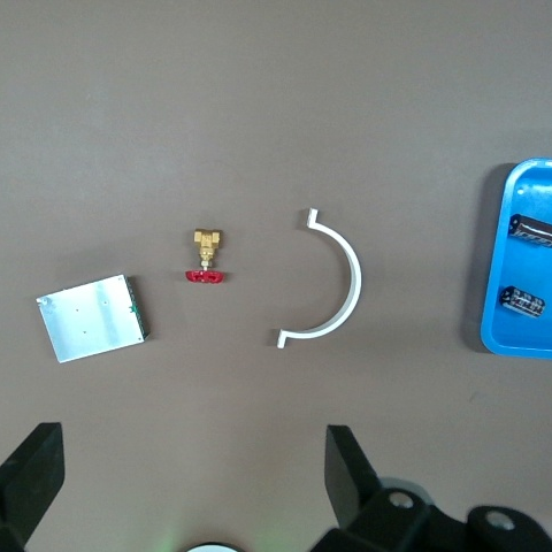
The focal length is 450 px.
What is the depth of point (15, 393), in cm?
68.0
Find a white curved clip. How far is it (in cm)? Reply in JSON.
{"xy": [354, 288], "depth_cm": 61.0}
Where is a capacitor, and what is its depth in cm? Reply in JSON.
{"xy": [515, 299], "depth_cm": 59.6}
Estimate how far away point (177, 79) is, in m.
0.598
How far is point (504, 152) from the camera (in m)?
0.595
